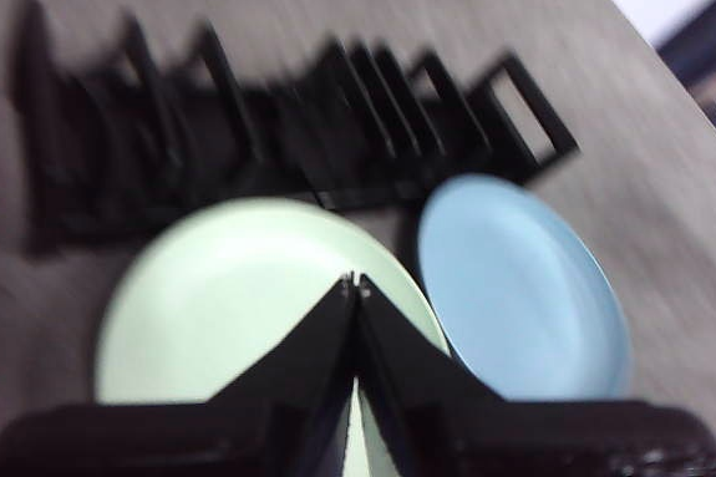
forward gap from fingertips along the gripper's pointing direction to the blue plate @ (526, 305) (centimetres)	28.0
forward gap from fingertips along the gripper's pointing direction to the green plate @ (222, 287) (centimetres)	18.1
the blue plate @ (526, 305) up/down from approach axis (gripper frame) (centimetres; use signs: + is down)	18.0
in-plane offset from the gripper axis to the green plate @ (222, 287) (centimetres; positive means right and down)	(-7.8, 10.3)
